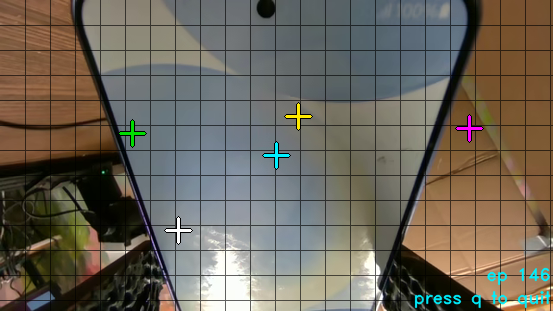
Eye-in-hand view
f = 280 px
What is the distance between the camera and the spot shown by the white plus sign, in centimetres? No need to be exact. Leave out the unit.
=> 8
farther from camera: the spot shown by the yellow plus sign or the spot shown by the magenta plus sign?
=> spot shown by the magenta plus sign
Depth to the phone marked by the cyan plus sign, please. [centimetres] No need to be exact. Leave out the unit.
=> 7
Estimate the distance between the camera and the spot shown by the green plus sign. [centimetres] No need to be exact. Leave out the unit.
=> 7
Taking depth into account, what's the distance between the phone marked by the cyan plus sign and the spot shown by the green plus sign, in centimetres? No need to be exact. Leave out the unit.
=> 4
